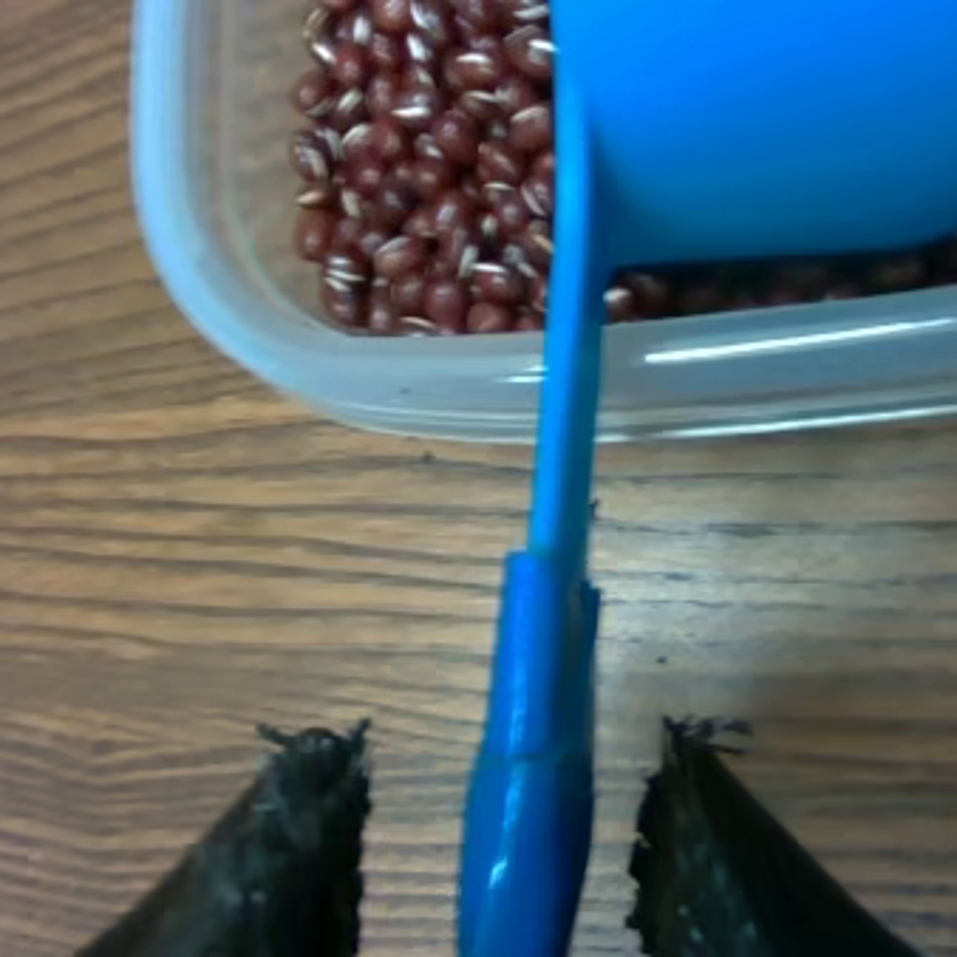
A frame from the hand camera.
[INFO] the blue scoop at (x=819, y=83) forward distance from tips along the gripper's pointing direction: 1.6 cm
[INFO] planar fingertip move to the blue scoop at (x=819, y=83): Right: 2.7 cm and up: 6.6 cm
